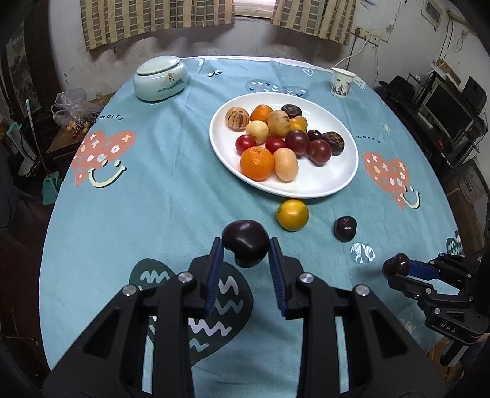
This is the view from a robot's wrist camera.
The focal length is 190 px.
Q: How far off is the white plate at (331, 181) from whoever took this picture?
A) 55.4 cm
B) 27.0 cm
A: B
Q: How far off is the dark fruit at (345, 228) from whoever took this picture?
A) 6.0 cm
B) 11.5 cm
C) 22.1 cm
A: C
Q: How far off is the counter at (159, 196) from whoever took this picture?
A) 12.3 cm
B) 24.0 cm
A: B
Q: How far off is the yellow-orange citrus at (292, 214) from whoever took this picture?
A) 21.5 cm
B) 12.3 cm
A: A
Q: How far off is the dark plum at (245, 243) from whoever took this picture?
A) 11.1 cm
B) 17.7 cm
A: A
